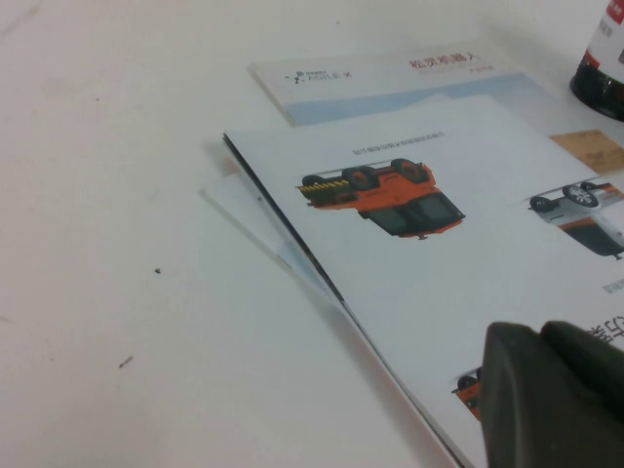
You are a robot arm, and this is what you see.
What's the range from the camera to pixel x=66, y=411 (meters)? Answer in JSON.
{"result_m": 0.217}
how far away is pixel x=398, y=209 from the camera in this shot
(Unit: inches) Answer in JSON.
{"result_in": 12.2}
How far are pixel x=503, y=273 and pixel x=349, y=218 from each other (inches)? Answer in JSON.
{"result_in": 3.1}
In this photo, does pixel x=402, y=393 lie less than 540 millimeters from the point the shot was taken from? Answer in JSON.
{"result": true}
